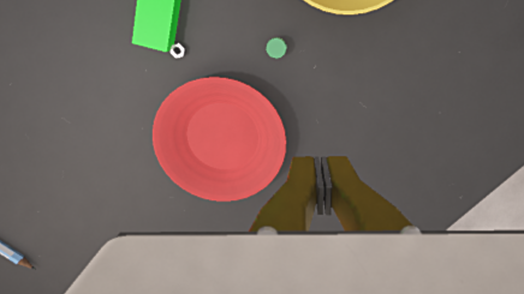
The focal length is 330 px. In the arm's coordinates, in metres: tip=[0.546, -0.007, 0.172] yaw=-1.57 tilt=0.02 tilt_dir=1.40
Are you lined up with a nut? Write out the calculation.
Nut: pixel (174, 53)
Going straight down, the gripper lands at: (308, 73)
Gap right in the image: about -0.138 m
Gap up in the image: about 0.022 m
Image right, in the arm's axes = (cos(yaw), sin(yaw)) = (cos(-1.57), sin(-1.57)) = (0.001, -1.000)
Image up, in the arm's axes = (-sin(yaw), cos(yaw)) = (1.000, 0.001)
Move = gap right * image right + gap up * image up = -0.138 * (0.001, -1.000) + 0.022 * (1.000, 0.001) = (0.022, 0.138) m
New position = tip + move = (0.546, -0.007) + (0.022, 0.138) = (0.568, 0.131) m
Distance to move = sqrt(0.022^2 + 0.138^2) = 0.140 m
Lined up (within 0.02 m)? 0.140 >= 0.02, so no
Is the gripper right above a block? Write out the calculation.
Block: pixel (158, 9)
Going straight down, the gripper lands at: (308, 73)
Gap right in the image: about -0.145 m
Gap up in the image: about 0.066 m
Image right, in the arm's axes = (cos(yaw), sin(yaw)) = (cos(-1.57), sin(-1.57)) = (0.001, -1.000)
Image up, in the arm's axes = (-sin(yaw), cos(yaw)) = (1.000, 0.001)
Move = gap right * image right + gap up * image up = -0.145 * (0.001, -1.000) + 0.066 * (1.000, 0.001) = (0.066, 0.145) m
New position = tip + move = (0.546, -0.007) + (0.066, 0.145) = (0.612, 0.138) m
Distance to move = sqrt(0.066^2 + 0.145^2) = 0.159 m
Lined up (within 0.02 m)? 0.159 >= 0.02, so no
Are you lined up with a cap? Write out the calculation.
Cap: pixel (277, 47)
Going straight down, the gripper lands at: (308, 73)
Gap right in the image: about -0.032 m
Gap up in the image: about 0.028 m
Image right, in the arm's axes = (cos(yaw), sin(yaw)) = (cos(-1.57), sin(-1.57)) = (0.001, -1.000)
Image up, in the arm's axes = (-sin(yaw), cos(yaw)) = (1.000, 0.001)
Move = gap right * image right + gap up * image up = -0.032 * (0.001, -1.000) + 0.028 * (1.000, 0.001) = (0.028, 0.032) m
New position = tip + move = (0.546, -0.007) + (0.028, 0.032) = (0.574, 0.025) m
Distance to move = sqrt(0.028^2 + 0.032^2) = 0.043 m
Lined up (within 0.02 m)? 0.043 >= 0.02, so no
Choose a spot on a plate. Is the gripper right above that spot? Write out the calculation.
Plate: pixel (219, 139)
Going straight down, the gripper lands at: (308, 73)
Gap right in the image: about -0.100 m
Gap up in the image: about -0.075 m
Image right, in the arm's axes = (cos(yaw), sin(yaw)) = (cos(-1.57), sin(-1.57)) = (0.001, -1.000)
Image up, in the arm's axes = (-sin(yaw), cos(yaw)) = (1.000, 0.001)
Move = gap right * image right + gap up * image up = -0.100 * (0.001, -1.000) + (-0.075) * (1.000, 0.001) = (-0.075, 0.100) m
New position = tip + move = (0.546, -0.007) + (-0.075, 0.100) = (0.471, 0.093) m
Distance to move = sqrt((-0.075)^2 + 0.100^2) = 0.125 m
Lined up (within 0.02 m)? 0.125 >= 0.02, so no
